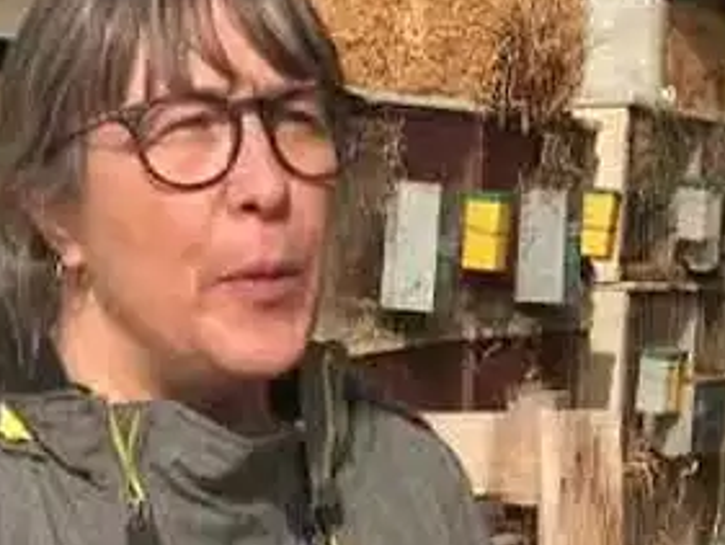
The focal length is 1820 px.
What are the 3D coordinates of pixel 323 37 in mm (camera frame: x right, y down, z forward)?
(-22, -136, 1053)

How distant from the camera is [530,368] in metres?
4.77

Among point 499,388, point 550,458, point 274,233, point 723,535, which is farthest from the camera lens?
point 723,535

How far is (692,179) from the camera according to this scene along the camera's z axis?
18.1ft

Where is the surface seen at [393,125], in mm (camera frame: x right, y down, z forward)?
(69, -326, 4042)

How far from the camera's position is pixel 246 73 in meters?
1.01

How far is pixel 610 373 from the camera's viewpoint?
521 centimetres

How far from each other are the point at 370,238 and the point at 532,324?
0.98m

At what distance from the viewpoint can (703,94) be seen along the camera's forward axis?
589 cm

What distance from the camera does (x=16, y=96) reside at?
102cm

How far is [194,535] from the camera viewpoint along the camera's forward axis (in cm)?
102

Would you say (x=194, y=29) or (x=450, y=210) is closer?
(x=194, y=29)

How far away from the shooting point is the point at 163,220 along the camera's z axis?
98 centimetres

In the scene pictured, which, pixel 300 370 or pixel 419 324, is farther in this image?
pixel 419 324

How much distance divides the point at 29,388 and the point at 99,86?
0.17m

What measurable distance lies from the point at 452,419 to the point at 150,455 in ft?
8.96

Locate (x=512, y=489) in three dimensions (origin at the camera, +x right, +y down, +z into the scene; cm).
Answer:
(29, 43, 362)

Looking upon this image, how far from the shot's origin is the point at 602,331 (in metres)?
5.22

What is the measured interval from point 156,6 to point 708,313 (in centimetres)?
500

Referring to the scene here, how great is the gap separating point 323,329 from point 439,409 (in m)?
0.84

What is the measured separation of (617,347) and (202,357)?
429 cm

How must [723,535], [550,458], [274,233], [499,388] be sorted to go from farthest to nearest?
[723,535] > [499,388] > [550,458] > [274,233]

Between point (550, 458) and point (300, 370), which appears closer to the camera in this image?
point (300, 370)
